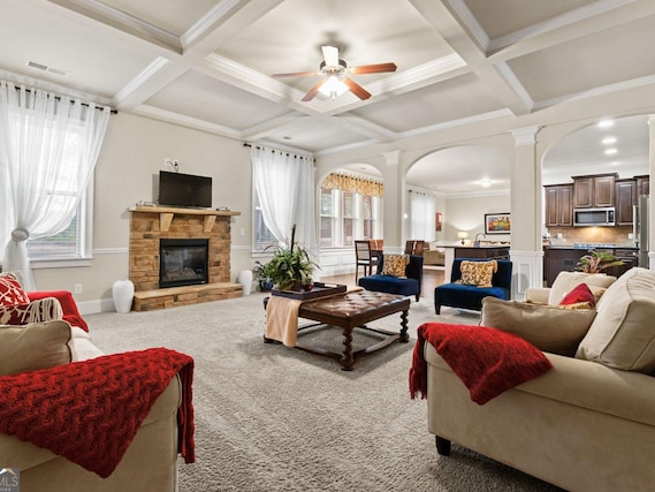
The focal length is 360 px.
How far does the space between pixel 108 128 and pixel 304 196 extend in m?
3.51

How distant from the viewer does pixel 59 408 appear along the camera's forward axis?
2.91ft

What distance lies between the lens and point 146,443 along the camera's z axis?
112cm

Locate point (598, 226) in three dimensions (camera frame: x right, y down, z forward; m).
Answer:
(6.12, -0.44, 8.35)

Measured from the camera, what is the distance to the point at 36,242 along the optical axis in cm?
419

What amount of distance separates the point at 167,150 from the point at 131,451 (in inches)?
196

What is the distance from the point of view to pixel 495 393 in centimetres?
142

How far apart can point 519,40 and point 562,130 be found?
6.58ft

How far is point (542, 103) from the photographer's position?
465cm

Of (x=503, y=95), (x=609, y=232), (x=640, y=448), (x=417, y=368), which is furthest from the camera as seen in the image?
(x=609, y=232)

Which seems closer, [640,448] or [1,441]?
[1,441]

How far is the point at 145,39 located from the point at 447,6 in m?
2.41

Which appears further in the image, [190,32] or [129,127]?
[129,127]

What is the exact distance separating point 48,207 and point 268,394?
373cm

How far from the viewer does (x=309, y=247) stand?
284 inches

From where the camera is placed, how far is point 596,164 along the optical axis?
27.7 ft

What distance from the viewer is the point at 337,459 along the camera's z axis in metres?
1.70

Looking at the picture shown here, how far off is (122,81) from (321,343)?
371 centimetres

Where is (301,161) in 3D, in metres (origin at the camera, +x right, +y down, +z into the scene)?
(-0.54, -1.66, 7.09)

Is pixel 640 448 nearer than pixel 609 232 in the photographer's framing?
Yes

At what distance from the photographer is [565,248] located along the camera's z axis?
6.82 meters

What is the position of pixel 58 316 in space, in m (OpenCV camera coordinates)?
(-1.08, 0.28, 1.40)

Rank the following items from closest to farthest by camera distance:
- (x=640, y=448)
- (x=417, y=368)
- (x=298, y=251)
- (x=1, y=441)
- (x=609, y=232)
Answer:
(x=1, y=441), (x=640, y=448), (x=417, y=368), (x=298, y=251), (x=609, y=232)
